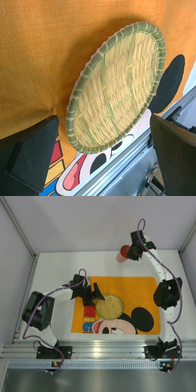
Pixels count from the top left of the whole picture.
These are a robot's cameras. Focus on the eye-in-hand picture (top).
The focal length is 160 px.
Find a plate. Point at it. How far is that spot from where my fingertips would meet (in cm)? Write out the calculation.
Where the fingertips would meet: at (103, 118), depth: about 14.9 cm
Plate: at (117, 87), depth: about 21.0 cm
Ahead = object depth - fingertip depth = 21.0 - 14.9 = 6.1 cm
Right of the fingertips: about 1.8 cm
Down from the fingertips: about -3.3 cm
Total distance = sqrt(ahead^2 + right^2 + down^2) = sqrt(6.1^2 + 1.8^2 + (-3.3)^2) = 7.2 cm
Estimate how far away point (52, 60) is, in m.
0.129
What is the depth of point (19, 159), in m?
0.083
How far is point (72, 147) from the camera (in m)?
0.211
